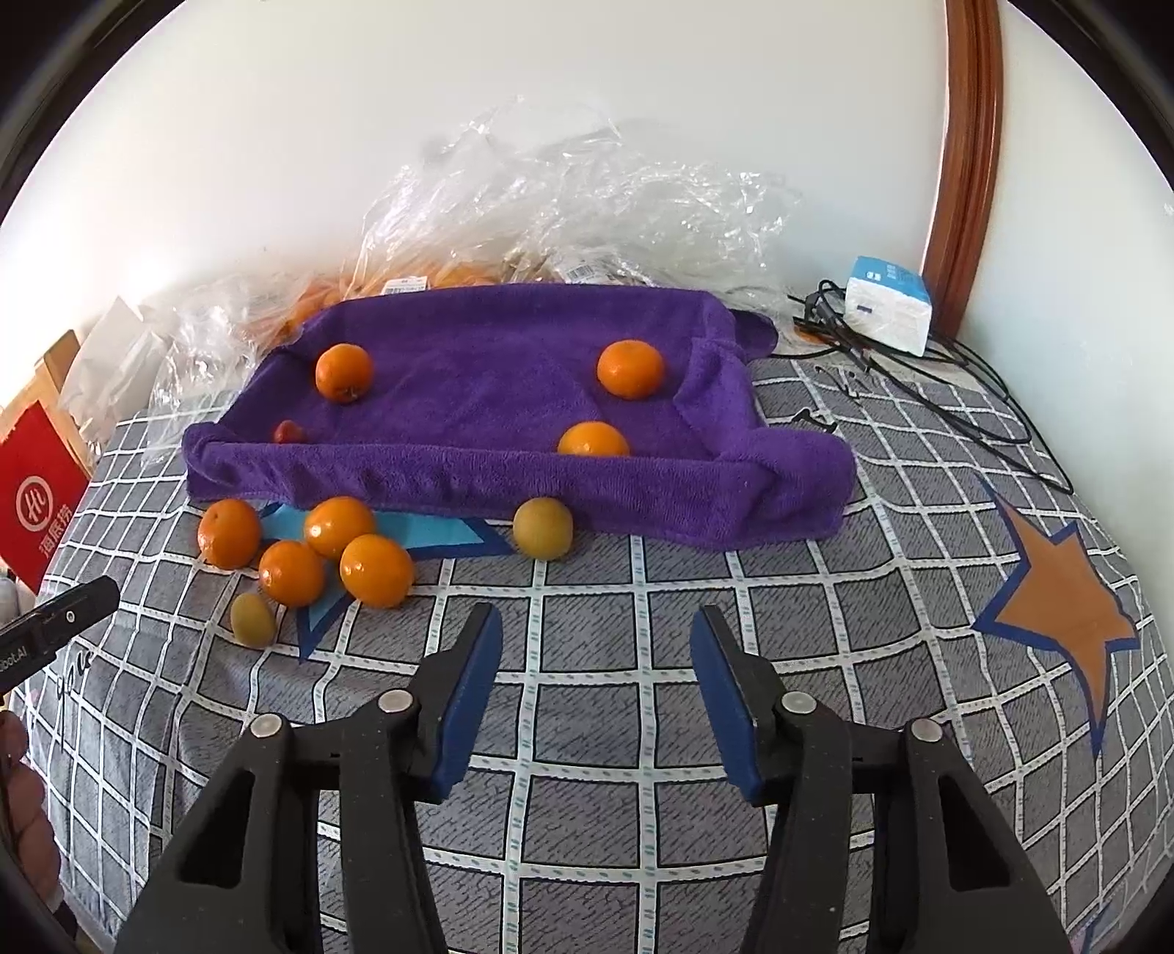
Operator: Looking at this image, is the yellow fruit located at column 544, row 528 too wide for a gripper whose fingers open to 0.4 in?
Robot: Yes.
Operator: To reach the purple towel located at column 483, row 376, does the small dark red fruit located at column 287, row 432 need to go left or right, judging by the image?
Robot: Right.
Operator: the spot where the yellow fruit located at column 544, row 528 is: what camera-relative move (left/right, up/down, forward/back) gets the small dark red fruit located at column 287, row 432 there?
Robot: 6.7 in right; 2.1 in down; 1.7 in back.
